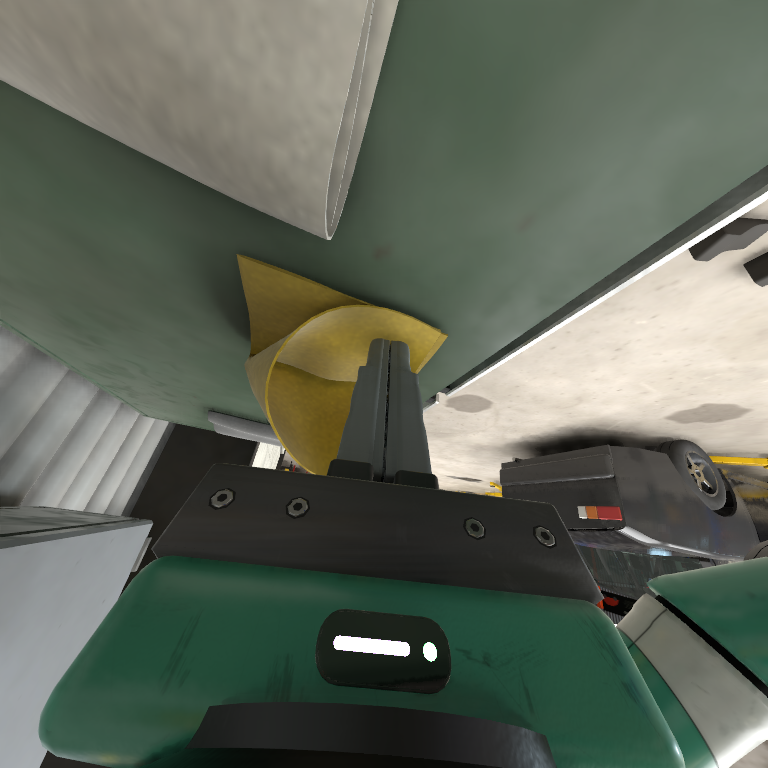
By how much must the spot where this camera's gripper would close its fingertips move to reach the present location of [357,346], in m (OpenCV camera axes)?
(-0.020, -0.005, 0.009)

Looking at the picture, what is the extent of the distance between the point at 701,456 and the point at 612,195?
12.378 feet

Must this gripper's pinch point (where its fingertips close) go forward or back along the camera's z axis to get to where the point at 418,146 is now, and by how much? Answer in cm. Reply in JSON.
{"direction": "back", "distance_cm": 8.1}

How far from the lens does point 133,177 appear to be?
10.8 cm

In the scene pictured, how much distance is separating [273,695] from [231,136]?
11.4cm

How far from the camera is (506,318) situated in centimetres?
14.8

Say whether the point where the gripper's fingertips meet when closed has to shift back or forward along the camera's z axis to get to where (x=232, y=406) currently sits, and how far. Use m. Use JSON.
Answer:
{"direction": "forward", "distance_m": 0.202}

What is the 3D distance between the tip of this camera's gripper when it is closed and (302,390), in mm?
85

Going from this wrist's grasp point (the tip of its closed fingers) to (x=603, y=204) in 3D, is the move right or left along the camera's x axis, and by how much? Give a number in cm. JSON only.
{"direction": "right", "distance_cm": 7.3}

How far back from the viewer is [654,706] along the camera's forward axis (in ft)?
0.123

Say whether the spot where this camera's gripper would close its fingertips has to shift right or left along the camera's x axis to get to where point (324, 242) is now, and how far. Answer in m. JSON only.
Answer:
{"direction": "left", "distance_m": 0.030}

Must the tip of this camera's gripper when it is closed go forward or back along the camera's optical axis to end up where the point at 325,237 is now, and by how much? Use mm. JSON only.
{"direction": "back", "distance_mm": 72}

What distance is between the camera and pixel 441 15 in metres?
0.064

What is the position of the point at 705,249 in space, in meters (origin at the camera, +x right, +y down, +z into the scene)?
(1.088, -0.455, 0.912)

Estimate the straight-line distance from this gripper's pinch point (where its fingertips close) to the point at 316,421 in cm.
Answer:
7.7

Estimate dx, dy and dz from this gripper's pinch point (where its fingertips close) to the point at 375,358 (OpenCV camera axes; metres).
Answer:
(-0.007, 0.007, -0.029)

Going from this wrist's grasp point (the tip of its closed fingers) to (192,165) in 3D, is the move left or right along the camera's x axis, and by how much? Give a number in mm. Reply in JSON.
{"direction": "left", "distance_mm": 61}

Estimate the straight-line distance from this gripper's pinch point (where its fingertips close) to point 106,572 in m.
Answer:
0.400

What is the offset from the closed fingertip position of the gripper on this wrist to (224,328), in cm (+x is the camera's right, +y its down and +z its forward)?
(-12.0, -2.1, 3.0)

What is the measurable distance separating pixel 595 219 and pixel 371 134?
3.30 inches
